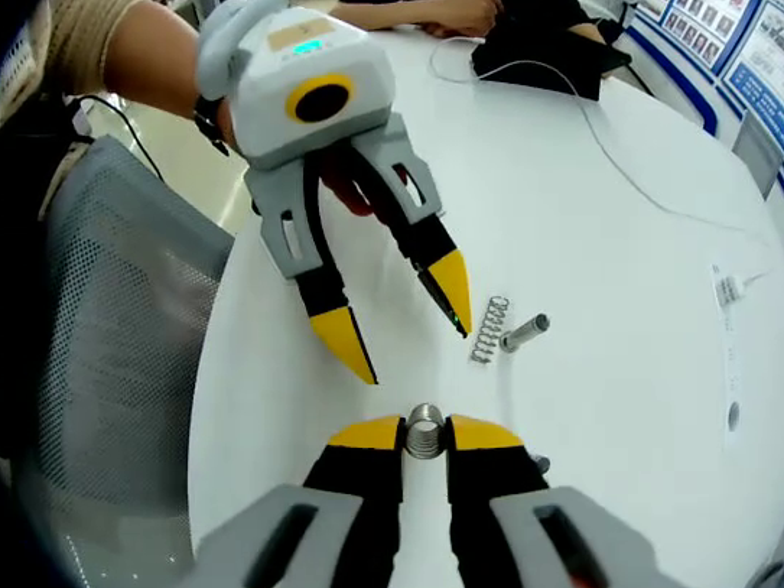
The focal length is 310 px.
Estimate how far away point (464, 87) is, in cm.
36.6
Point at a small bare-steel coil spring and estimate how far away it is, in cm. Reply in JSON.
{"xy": [485, 346], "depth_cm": 22.0}
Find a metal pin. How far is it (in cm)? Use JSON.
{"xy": [537, 324], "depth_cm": 17.2}
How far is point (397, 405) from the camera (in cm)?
19.8
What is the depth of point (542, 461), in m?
0.14
